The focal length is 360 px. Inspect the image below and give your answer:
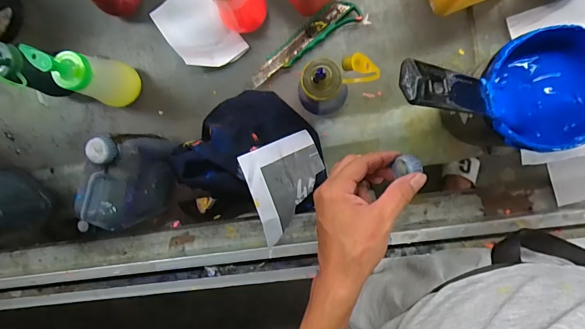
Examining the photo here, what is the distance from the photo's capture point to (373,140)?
1.652 ft

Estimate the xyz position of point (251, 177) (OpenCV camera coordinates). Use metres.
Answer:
(-0.052, 0.016, 0.455)

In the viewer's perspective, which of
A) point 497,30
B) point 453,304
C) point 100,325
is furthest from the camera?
point 100,325

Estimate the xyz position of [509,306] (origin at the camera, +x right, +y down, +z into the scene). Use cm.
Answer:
(17.4, 11.4, 30.1)

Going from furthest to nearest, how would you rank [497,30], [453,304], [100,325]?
1. [100,325]
2. [497,30]
3. [453,304]

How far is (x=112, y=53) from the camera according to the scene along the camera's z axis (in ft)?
1.706

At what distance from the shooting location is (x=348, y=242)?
323 mm

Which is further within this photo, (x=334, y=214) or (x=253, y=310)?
(x=253, y=310)

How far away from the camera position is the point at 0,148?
518 millimetres

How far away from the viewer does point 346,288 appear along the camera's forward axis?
32.4 cm

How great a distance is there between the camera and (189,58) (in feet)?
1.627

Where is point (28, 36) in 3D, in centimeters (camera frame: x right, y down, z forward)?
(-38.0, -18.4, 49.8)

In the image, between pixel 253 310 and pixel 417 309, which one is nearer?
pixel 417 309

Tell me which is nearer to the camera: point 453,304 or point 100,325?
point 453,304

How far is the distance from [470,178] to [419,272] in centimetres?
86.4

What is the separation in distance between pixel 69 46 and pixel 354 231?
49.3 cm

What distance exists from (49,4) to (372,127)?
507 mm

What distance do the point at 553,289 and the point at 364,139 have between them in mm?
265

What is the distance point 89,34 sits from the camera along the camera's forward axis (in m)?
0.521

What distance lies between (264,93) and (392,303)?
306mm

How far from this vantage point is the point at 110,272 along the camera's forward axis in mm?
497

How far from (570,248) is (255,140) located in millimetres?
359

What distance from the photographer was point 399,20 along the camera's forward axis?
0.489m
